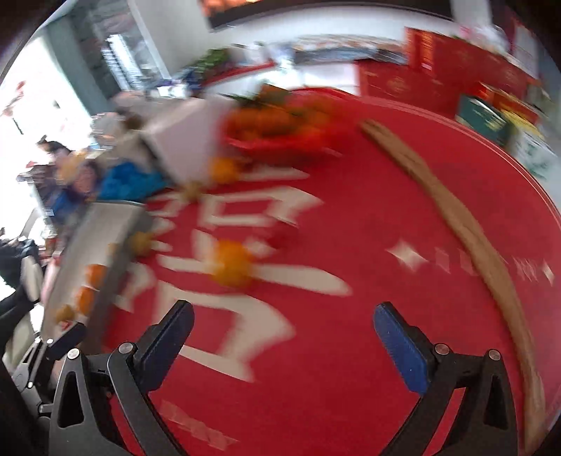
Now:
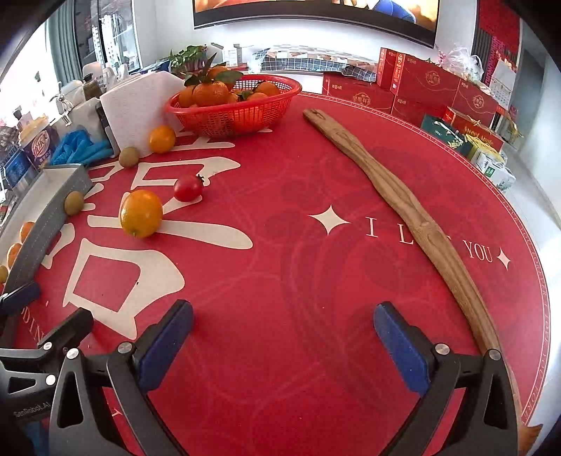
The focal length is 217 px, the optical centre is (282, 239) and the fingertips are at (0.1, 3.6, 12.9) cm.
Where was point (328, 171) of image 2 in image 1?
[397, 198]
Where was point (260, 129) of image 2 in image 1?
[323, 151]
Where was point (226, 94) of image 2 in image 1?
[288, 121]
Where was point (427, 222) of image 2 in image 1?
[485, 246]
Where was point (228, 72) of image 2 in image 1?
[276, 91]
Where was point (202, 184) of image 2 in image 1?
[282, 223]
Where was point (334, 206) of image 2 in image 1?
[409, 239]
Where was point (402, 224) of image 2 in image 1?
[466, 252]
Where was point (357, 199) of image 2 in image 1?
[427, 229]
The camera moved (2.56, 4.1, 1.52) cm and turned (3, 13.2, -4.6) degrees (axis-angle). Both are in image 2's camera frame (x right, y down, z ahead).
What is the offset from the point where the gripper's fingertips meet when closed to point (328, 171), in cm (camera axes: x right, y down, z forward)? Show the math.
In image 1: (397, 198)
Lens distortion: large, but it mostly cancels out here
Corrected for the turn = (397, 198) rotated by (-3, -13.2, 4.6) degrees = (341, 219)
Parallax in y = 219 - 171 = 48 px
Pixels from centre = 219 - 239 = -20 px
Depth = (focal length · move down - pixels from centre · move ahead) / parallax = (217 · 4.1 - (-20) · 1.52) / 48 = (889.7 - (-30.4)) / 48 = 920.1 / 48 = 19.2 cm
Right of the camera ≈ 4.3 cm
Down from the camera ≈ -6.4 cm
Offset = (right, down, depth) - fingertips = (4.3, -6.4, 19.2) - (0.1, 3.6, 12.9) = (4.2, -10.0, 6.3) cm
Is that point where the fingertips would close? no
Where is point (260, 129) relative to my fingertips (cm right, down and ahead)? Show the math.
In image 1: (323, 151)
Lens distortion: too large to triangulate
Estimated depth ≈ 22.2 cm
Right of the camera ≈ -2.5 cm
Down from the camera ≈ -12.4 cm
Offset = (right, down, depth) - fingertips = (-2.5, -12.4, 22.2) - (0.1, 3.6, 12.9) = (-2.6, -16.0, 9.3) cm
Is that point where the fingertips would close? no
